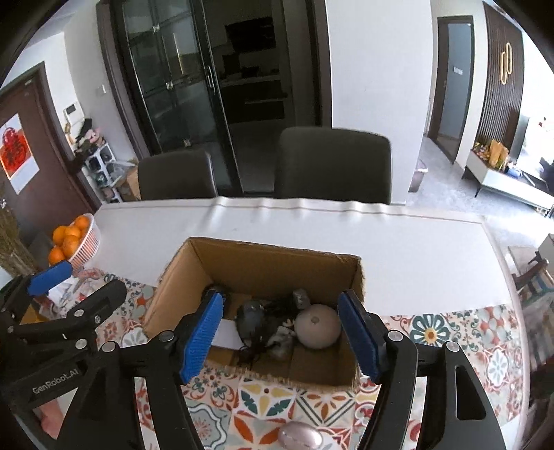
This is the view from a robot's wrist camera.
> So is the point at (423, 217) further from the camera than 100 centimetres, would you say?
No
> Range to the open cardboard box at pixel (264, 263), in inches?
10.9 inches
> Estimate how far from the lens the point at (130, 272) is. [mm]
443 millimetres
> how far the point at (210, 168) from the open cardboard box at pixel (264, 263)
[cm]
44.4 centimetres
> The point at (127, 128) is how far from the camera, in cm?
123.5 centimetres
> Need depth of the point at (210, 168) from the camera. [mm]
594 millimetres
